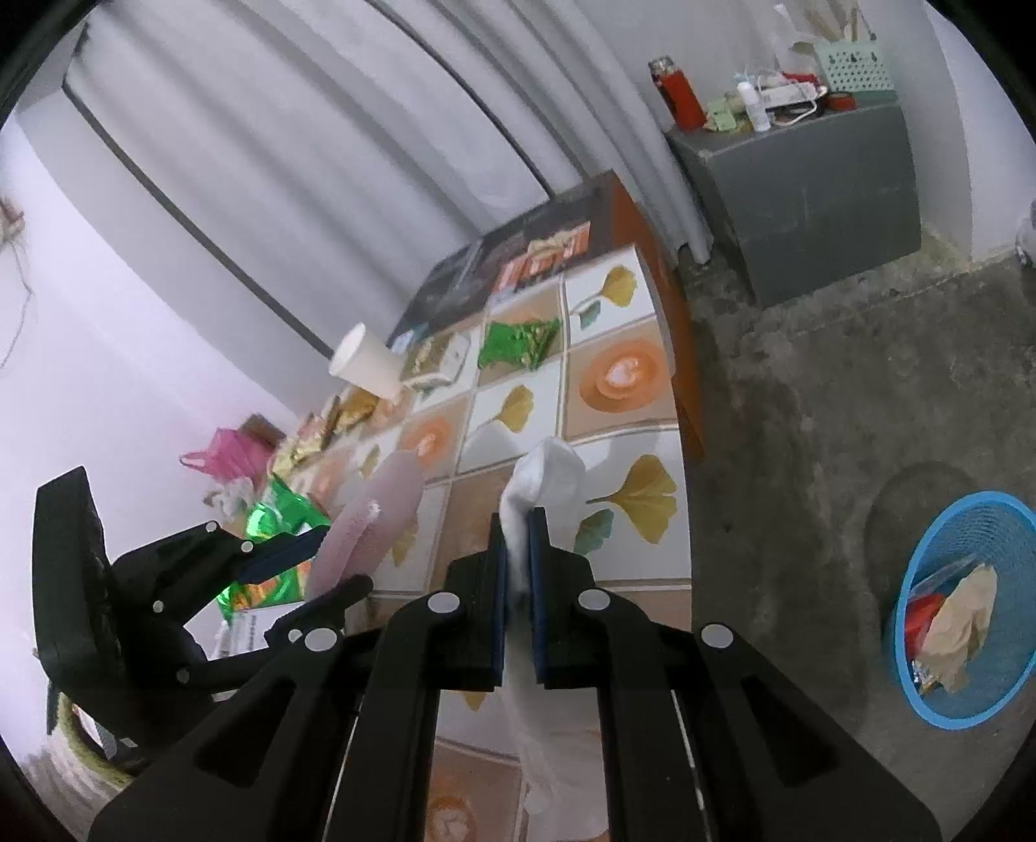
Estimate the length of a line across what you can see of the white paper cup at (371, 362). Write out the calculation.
True size ≈ 5.9 cm
Edges: (360, 386), (382, 342)
Size in the image = √((382 − 360)² + (386 − 342)²) = 49 px
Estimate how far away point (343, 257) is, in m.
1.036
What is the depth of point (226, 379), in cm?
111.7
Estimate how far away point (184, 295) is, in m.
0.923
